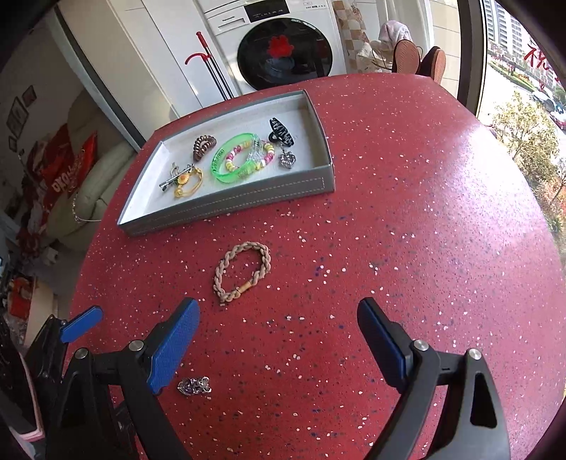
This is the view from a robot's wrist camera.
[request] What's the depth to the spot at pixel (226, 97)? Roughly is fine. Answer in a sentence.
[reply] It's roughly 87 cm from the lens.
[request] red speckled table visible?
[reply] Yes
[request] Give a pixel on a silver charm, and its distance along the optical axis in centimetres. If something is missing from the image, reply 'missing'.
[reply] (287, 160), 24 cm
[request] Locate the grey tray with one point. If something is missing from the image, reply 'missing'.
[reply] (226, 209)
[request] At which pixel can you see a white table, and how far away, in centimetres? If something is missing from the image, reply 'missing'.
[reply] missing
